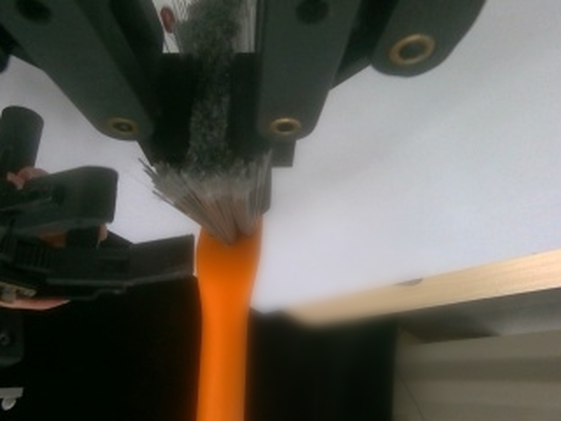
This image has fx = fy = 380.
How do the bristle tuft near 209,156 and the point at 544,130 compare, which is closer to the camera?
The bristle tuft near 209,156
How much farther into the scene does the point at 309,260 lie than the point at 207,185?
About 36.9 cm
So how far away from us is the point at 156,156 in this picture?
About 7.9 cm
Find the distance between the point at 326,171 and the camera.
About 32.2 cm
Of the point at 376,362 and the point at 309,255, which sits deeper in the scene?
The point at 376,362
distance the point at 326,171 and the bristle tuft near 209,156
About 25.1 cm
